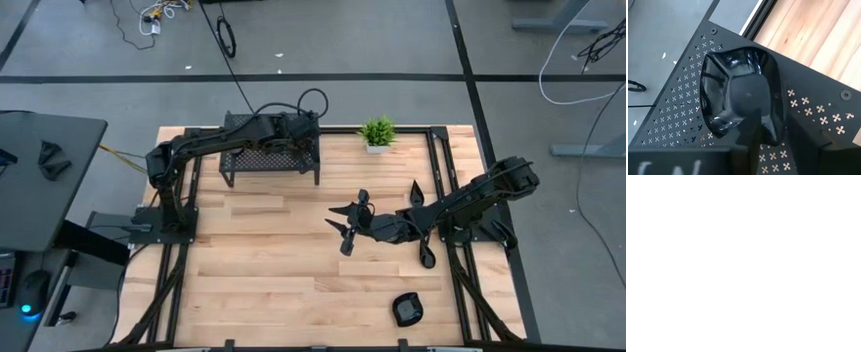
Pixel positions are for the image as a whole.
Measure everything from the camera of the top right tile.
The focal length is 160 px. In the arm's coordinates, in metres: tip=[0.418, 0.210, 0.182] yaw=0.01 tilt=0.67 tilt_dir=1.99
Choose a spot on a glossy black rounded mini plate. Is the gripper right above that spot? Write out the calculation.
Glossy black rounded mini plate: at (740, 92)
Going straight down, the gripper lands at: (779, 118)
Gap right in the image ~ -0.040 m
Gap up in the image ~ 0.026 m
Image right, in the arm's axes = (cos(yaw), sin(yaw)) = (cos(0.01), sin(0.01)) = (1.000, 0.010)
Image up, in the arm's axes = (-sin(yaw), cos(yaw)) = (-0.010, 1.000)
Move = gap right * image right + gap up * image up = -0.040 * (1.000, 0.010) + 0.026 * (-0.010, 1.000) = (-0.040, 0.026) m
Target = tip + move = (0.418, 0.210) + (-0.040, 0.026) = (0.378, 0.236) m
Length of the move = sqrt((-0.040)**2 + 0.026**2) = 0.048 m
Lined up (within 0.02 m)? 0.048 >= 0.02, so no
